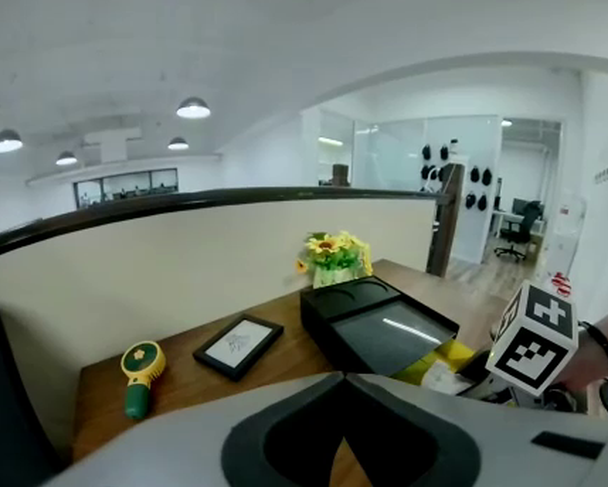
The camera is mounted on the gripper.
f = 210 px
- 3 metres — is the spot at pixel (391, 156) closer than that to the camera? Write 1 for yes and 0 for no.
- 0
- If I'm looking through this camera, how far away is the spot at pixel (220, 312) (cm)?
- Estimated at 49.3 centimetres.
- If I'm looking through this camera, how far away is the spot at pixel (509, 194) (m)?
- It's about 3.887 metres away.
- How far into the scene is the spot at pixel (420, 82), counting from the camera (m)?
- It's 2.834 metres away.
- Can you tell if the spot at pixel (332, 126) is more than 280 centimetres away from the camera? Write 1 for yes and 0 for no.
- 1
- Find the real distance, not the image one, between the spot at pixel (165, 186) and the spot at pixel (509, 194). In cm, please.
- roughly 954.8 centimetres
